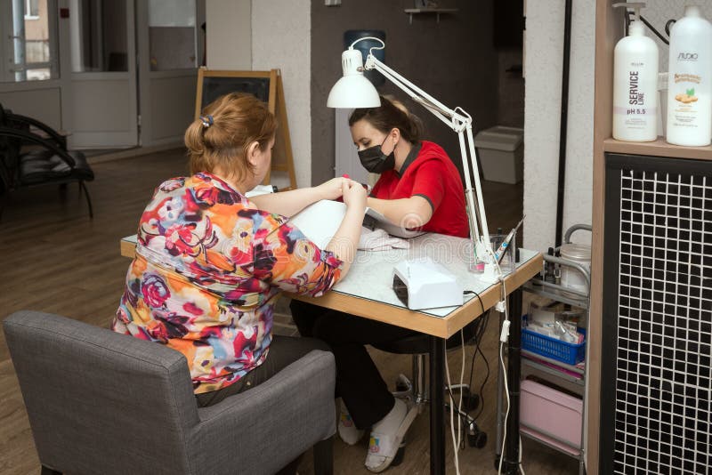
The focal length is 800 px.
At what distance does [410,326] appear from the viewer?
77.2 inches

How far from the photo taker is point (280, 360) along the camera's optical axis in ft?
7.03

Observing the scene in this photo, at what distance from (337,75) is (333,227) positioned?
334 centimetres

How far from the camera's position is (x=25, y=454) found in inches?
103

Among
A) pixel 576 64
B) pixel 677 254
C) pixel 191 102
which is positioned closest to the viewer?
pixel 677 254

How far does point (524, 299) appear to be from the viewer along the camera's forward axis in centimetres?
395

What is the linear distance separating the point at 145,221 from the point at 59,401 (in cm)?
45

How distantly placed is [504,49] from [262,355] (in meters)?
6.71

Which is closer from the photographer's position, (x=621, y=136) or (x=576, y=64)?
(x=621, y=136)

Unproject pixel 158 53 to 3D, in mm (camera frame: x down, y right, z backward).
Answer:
(-2043, -2191, -8938)

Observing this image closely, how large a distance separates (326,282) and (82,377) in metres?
0.62

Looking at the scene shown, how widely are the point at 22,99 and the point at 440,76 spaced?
4.00 metres

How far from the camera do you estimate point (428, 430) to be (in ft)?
9.16

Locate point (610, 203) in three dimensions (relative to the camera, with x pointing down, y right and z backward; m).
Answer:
(-0.08, 0.60, -1.90)

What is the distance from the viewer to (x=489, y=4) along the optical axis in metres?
7.87

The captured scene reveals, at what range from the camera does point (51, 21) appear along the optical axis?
795 cm

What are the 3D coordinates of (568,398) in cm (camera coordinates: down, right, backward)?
(49, 64, -242)

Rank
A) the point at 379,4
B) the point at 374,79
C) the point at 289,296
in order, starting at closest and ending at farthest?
the point at 289,296
the point at 374,79
the point at 379,4

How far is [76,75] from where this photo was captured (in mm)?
8375

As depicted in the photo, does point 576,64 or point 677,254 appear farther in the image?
point 576,64

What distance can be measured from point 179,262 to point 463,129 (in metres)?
0.79

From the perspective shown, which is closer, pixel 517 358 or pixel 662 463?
pixel 662 463

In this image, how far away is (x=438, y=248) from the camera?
8.05ft
